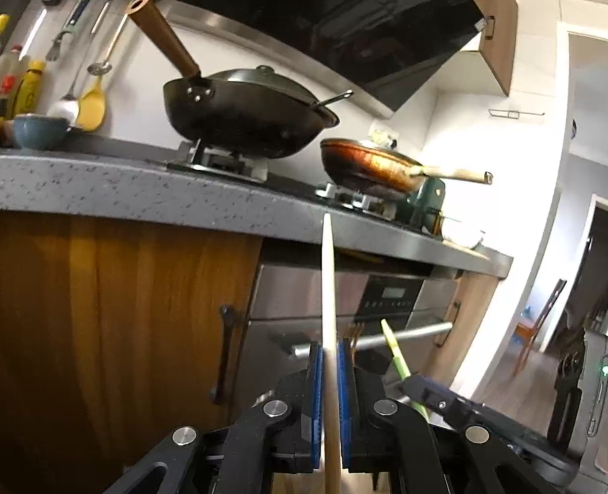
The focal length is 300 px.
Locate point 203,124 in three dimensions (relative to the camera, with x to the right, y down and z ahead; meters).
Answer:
(-0.178, -0.216, 0.469)

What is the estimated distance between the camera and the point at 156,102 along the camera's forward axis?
66.9cm

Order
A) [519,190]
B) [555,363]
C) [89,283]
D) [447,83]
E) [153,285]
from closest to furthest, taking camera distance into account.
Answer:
[89,283] < [153,285] < [519,190] < [447,83] < [555,363]

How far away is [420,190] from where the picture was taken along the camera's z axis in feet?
3.719

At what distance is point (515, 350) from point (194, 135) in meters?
3.317

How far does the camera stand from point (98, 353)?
0.841 feet

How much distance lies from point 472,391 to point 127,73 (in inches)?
64.92

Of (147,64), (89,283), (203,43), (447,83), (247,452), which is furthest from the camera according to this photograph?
(447,83)

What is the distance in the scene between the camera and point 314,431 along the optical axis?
0.224ft

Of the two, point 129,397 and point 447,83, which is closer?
point 129,397

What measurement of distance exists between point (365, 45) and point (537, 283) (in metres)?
3.388

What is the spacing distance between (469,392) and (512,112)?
4.096 ft

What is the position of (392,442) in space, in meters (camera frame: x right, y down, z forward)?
(0.022, 0.050, 0.062)

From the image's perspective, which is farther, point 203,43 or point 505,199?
point 505,199

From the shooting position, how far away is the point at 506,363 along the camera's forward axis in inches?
79.21

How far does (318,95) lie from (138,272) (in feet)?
2.981

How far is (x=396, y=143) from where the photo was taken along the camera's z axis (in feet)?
4.031

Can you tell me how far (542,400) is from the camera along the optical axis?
1.437 m

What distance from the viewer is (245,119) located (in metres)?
0.462

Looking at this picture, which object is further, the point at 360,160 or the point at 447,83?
the point at 447,83

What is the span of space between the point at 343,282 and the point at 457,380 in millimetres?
990

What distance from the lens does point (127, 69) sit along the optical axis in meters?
0.585

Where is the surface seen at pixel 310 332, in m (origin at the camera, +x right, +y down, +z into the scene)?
(0.009, 0.132, 0.443)
